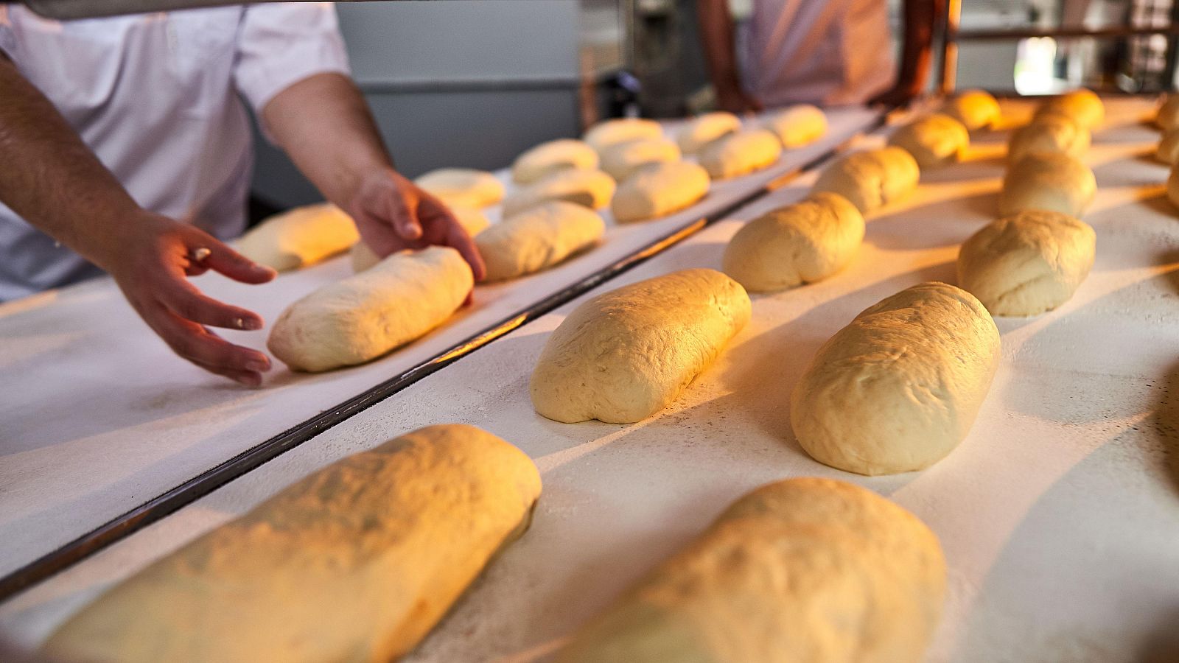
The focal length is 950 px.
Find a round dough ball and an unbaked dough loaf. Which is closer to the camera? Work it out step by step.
Round dough ball: pixel (795, 244), depth ≈ 102.8 cm
Unbaked dough loaf: pixel (637, 347), depth ≈ 80.9 cm
Comparison: 80.9 < 102.8
Closer to the camera: unbaked dough loaf
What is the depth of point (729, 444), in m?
0.764
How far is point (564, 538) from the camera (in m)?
0.675
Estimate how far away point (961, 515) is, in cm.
67.6
